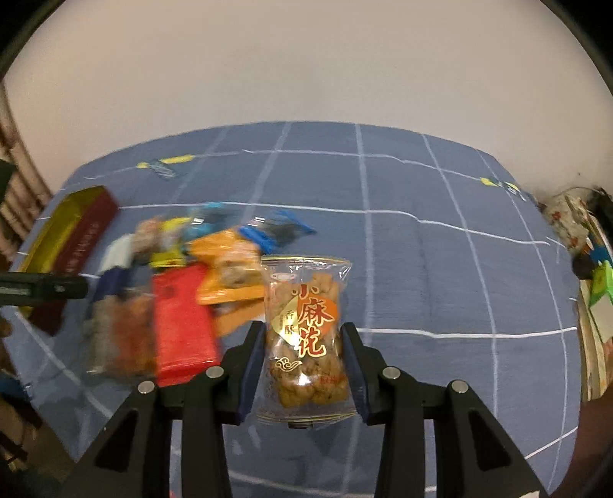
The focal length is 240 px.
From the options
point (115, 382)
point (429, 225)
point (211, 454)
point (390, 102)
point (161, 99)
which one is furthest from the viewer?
point (161, 99)

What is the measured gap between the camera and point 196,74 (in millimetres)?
314

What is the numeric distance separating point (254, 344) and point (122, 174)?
1.626ft

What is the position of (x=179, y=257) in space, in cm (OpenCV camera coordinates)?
(-11.8, -0.7, 20.6)

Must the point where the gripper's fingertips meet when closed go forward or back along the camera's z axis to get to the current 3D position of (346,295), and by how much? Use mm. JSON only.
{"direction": "forward", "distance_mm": 59}

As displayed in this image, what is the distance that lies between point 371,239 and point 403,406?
0.179 metres

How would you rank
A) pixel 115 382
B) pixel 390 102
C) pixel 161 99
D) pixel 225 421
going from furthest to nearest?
pixel 161 99 → pixel 390 102 → pixel 115 382 → pixel 225 421

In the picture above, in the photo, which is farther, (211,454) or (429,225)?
(429,225)

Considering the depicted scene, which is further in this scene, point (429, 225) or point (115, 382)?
point (429, 225)

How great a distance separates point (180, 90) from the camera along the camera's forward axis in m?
0.341

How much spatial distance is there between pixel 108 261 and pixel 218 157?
0.231 m

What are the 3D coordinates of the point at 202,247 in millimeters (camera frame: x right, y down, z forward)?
(-89, -15, 197)

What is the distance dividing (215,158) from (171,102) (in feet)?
0.768

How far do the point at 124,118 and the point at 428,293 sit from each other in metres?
0.715

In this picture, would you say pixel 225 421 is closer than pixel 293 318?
Yes

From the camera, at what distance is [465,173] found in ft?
0.942

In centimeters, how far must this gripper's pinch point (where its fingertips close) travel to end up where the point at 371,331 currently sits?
6.7

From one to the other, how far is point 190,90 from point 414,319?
539 mm

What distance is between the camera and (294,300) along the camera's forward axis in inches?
4.64

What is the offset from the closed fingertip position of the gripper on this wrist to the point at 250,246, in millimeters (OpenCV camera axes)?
(-45, -51, 66)

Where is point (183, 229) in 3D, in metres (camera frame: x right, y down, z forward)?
(-0.121, -0.036, 0.217)

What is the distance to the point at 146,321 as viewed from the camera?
17.3cm

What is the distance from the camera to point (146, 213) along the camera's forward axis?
272mm

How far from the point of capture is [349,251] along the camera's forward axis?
0.213 meters

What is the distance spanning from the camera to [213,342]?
0.162m

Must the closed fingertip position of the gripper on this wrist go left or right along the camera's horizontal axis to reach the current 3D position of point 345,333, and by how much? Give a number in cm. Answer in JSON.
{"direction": "right", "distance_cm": 1.9}

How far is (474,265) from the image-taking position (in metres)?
0.196
